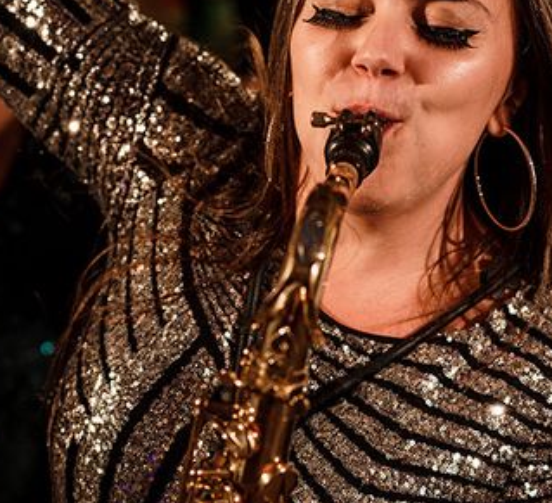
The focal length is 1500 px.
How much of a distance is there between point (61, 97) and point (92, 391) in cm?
26

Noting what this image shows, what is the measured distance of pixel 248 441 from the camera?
102 cm

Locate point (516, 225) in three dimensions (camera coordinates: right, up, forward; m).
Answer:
(0.20, 0.02, 1.24)

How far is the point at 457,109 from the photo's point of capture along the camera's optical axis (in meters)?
1.13

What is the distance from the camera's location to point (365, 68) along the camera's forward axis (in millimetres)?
1096

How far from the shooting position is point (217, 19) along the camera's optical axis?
334 cm

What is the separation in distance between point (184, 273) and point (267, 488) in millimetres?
244

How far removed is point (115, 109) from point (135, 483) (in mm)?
321

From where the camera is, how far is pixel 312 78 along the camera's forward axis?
113cm

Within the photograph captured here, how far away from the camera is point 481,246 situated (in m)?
1.25

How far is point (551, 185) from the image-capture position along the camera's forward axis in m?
1.24

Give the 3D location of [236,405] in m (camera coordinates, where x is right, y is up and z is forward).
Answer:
(-0.03, -0.11, 1.03)

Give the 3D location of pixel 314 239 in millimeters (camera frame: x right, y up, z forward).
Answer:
(25, 8, 1000)

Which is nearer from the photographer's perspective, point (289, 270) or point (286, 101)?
point (289, 270)

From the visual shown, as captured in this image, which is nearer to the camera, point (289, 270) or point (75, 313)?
point (289, 270)

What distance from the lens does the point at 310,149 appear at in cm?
114

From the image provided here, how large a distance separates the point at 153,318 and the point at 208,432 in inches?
5.4

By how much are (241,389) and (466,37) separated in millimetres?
319

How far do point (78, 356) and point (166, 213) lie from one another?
5.5 inches

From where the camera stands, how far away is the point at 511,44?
118 centimetres
